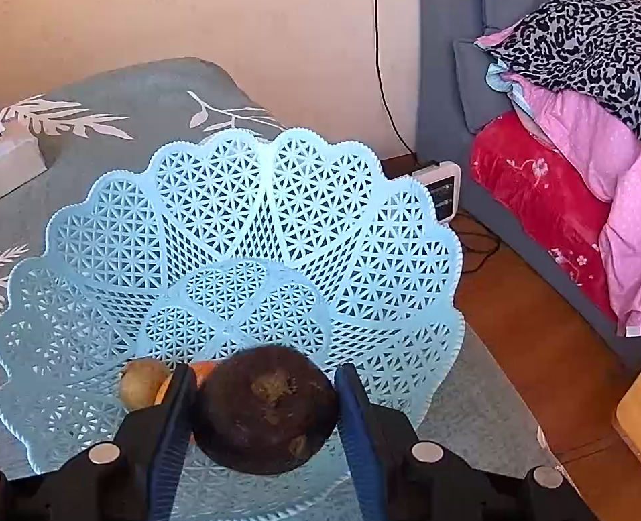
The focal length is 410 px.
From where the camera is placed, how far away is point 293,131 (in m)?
0.230

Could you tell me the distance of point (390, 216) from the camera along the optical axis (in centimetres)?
20.5

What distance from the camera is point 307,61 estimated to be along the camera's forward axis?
1223mm

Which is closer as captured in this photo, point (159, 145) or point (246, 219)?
point (246, 219)

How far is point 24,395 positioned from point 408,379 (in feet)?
0.517

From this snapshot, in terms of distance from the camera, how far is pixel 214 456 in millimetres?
96

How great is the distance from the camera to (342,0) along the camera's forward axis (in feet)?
3.743

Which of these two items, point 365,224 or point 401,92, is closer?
point 365,224

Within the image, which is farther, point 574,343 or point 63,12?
point 574,343

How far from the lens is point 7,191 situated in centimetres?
31.5

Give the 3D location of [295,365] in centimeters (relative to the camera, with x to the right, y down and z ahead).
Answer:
(-0.7, 2.9, 11.0)

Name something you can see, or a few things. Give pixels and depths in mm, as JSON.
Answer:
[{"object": "light blue lattice basket", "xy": [226, 235], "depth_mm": 247}, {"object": "dark brown fruit", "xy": [266, 409], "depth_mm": 98}, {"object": "yellowish fruit", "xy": [144, 382], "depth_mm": 151}]

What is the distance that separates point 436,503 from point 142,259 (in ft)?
0.711

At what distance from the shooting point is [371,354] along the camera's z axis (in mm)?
179

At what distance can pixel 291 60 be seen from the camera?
1199mm

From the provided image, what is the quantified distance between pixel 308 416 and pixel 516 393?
0.446 feet

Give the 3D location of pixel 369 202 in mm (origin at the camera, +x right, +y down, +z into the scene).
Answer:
(26, -30, 215)

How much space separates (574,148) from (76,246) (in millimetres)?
1216
